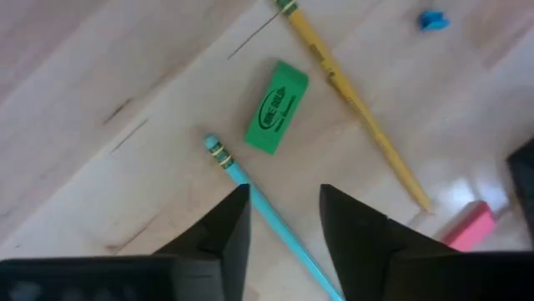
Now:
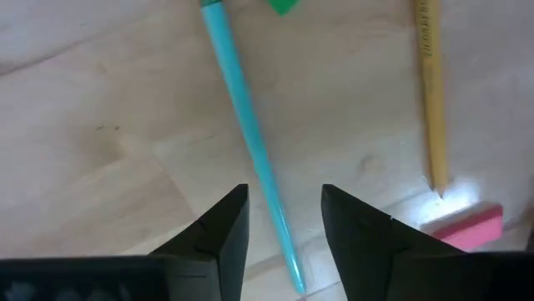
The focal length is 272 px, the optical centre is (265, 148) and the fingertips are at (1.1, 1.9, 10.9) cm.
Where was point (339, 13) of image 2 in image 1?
[307, 132]
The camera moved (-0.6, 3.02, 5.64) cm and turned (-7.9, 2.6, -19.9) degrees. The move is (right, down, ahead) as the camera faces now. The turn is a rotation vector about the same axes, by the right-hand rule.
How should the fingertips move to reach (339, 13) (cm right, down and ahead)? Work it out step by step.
Match in image 1: (307, 132)
Lens distortion: small
Corrected for the turn = (307, 132) rotated by (7.9, -2.6, 19.9) degrees = (305, 108)
Parallax in y = 108 - 13 = 95 px
Pixels from centre = 108 - 148 = -40 px
Depth = (focal length × move down - pixels from centre × move ahead) / parallax = (272 × 3.02 - (-40) × 5.64) / 95 = (821.44 - (-225.6)) / 95 = 1047.04 / 95 = 11.0 cm
Right of the camera = (x - centre x) × depth / focal length = (339 - 265) × 11.0 / 272 = 3.0 cm
Down from the camera = (y - centre y) × depth / focal length = (13 - 148) × 11.0 / 272 = -5.5 cm
Offset = (right, down, depth) - fingertips = (3.0, -5.5, 11.0) - (1.1, 1.9, 10.9) = (1.9, -7.4, 0.1) cm
Would the fingertips close on that exact spot? no
